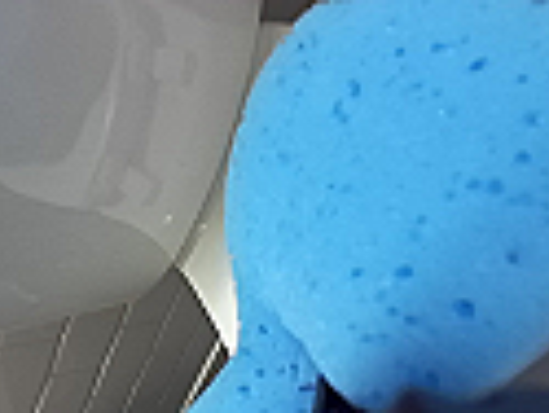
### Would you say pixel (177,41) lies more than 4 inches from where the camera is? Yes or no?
yes

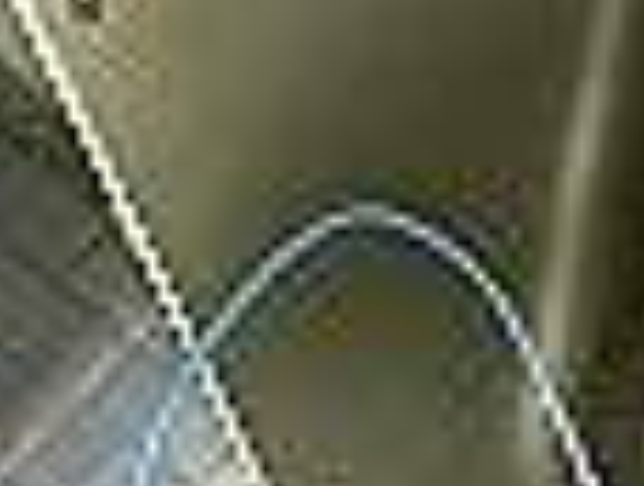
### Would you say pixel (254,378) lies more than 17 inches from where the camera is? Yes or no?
no

